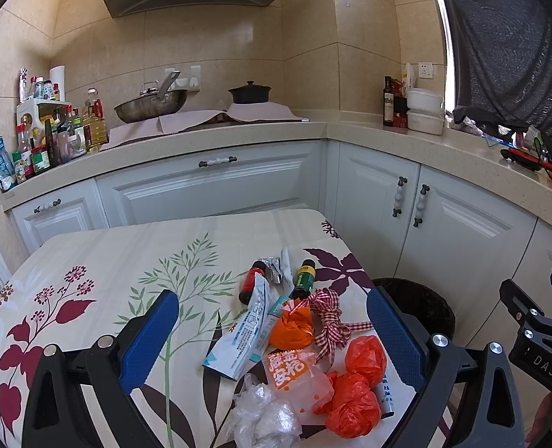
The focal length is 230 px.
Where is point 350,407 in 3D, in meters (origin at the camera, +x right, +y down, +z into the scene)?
(0.055, 0.133, 0.123)

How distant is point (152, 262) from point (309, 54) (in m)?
1.110

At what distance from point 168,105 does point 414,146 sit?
0.808 meters

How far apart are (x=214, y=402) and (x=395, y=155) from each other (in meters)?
0.663

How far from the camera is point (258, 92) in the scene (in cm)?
87.8

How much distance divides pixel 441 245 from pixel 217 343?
56.9 cm

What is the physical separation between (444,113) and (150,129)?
4.030 ft

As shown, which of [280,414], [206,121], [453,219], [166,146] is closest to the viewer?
[280,414]

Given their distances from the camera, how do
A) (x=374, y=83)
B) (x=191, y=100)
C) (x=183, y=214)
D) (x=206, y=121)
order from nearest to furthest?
(x=206, y=121), (x=183, y=214), (x=374, y=83), (x=191, y=100)

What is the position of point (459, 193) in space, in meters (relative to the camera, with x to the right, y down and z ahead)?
(0.428, -0.073, 0.415)

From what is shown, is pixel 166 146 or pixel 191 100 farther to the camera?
pixel 191 100

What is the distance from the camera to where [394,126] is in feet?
2.897

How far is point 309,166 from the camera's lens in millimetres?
840

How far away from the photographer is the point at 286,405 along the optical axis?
5.42 inches

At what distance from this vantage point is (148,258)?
36.4 cm

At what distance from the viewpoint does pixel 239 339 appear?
0.211m

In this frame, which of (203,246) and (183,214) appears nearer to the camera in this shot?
(203,246)

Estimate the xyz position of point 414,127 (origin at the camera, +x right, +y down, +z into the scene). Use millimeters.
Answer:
(605, -422, 822)

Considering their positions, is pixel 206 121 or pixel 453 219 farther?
pixel 206 121

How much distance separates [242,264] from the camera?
0.354m

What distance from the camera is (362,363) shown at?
0.155 m

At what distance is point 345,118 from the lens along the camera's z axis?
0.880 m

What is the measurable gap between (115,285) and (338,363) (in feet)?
1.107
